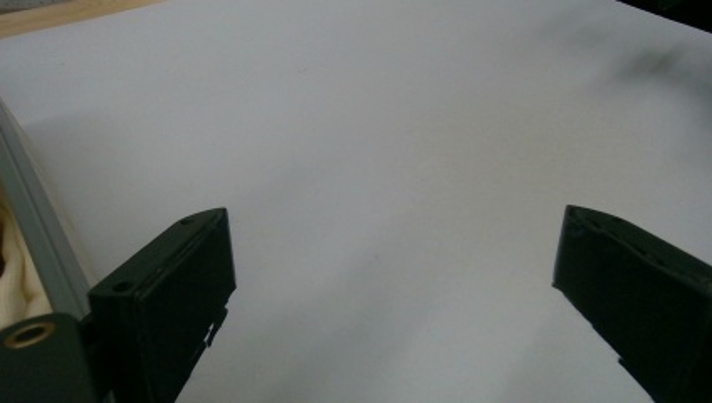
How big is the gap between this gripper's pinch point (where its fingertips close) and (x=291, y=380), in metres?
0.088

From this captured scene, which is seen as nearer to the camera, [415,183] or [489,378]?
[489,378]

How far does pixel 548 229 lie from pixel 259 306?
0.171m

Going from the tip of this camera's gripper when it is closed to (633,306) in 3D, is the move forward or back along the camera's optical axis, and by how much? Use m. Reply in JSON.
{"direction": "back", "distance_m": 0.043}

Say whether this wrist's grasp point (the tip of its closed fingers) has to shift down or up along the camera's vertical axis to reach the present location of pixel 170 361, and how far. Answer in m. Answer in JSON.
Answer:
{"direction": "down", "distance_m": 0.022}

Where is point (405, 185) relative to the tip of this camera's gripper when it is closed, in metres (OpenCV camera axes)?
(0.021, -0.018, 0.118)

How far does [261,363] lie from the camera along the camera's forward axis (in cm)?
15.7

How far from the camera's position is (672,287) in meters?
0.063

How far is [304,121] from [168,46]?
5.99 inches

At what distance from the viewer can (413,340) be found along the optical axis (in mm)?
170

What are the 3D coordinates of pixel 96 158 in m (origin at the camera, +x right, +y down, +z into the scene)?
(-0.161, -0.027, 0.224)

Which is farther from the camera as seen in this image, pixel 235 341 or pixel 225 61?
pixel 225 61

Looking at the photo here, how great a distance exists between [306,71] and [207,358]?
9.09 inches

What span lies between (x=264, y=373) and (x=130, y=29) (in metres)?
0.326

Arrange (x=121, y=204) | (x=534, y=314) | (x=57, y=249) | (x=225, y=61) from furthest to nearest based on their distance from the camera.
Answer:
(x=225, y=61) → (x=121, y=204) → (x=534, y=314) → (x=57, y=249)

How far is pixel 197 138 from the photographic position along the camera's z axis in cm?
24.2

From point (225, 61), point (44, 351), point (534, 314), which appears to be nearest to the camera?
point (44, 351)

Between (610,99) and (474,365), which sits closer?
(474,365)

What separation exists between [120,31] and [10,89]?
3.96 inches

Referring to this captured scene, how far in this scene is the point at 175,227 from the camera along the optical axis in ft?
0.267

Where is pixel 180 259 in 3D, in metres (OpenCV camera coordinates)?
(-0.034, 0.011, 0.070)

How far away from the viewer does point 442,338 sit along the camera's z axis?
6.74 inches

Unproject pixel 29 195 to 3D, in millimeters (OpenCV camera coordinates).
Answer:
(-86, -2, 95)

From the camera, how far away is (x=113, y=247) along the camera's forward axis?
186 mm

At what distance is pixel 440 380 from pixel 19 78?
34.8 centimetres

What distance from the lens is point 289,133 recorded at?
0.253m

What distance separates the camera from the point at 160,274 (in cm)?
6.5
